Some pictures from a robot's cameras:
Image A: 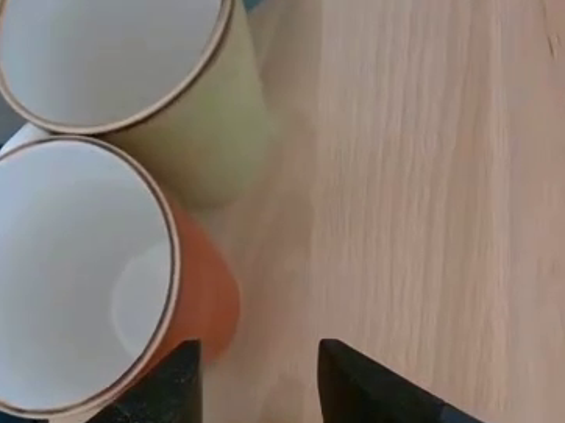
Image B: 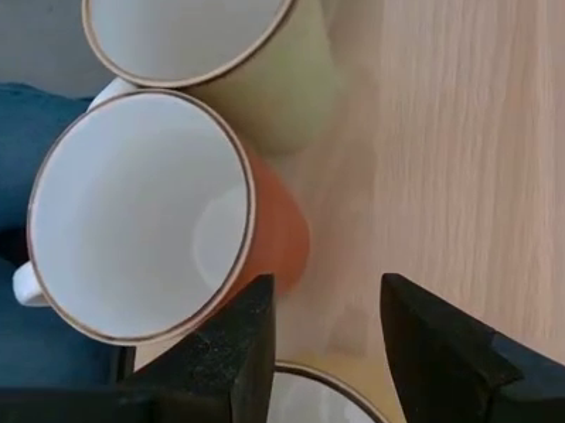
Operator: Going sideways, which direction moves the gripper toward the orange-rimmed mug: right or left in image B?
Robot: Left.
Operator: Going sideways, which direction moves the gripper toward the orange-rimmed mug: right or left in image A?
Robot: Left.
